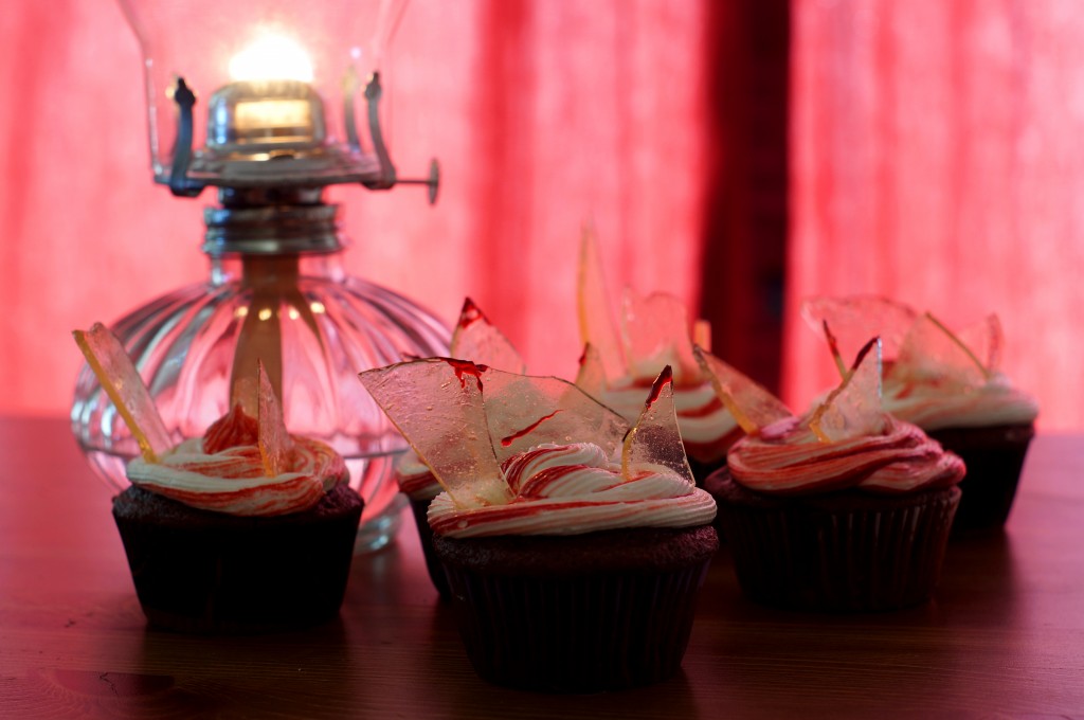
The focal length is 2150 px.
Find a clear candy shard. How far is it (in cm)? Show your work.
Position in the image: (597, 308)
Endpoints: (584, 226), (612, 378)
Size in pixels = √((612 - 584)² + (378 - 226)²) = 155 px
Physical size ≈ 4.8 cm
Depth = focal length × physical size / size in pixels = 2150 × 4.8 / 155 = 66.6 cm
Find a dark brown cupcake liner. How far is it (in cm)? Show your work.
Position in the image: (578, 606)
Endpoints: (456, 615), (694, 597)
Size in pixels = √((694 - 456)² + (615 - 597)²) = 239 px
Physical size ≈ 5.8 cm
Depth = focal length × physical size / size in pixels = 2150 × 5.8 / 239 = 52.2 cm
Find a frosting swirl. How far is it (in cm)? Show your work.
Position in the image: (576, 497)
Endpoints: (431, 505), (706, 492)
Size in pixels = √((706 - 431)² + (505 - 492)²) = 275 px
Physical size ≈ 6.7 cm
Depth = focal length × physical size / size in pixels = 2150 × 6.7 / 275 = 52.4 cm
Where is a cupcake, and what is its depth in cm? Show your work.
Position in the image: (556, 524)
Endpoints: (436, 358), (667, 673)
Size in pixels = √((667 - 436)² + (673 - 358)²) = 391 px
Physical size ≈ 9.5 cm
Depth = focal length × physical size / size in pixels = 2150 × 9.5 / 391 = 52.2 cm
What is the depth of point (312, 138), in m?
0.665
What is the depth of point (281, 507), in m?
0.566
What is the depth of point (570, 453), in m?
0.532
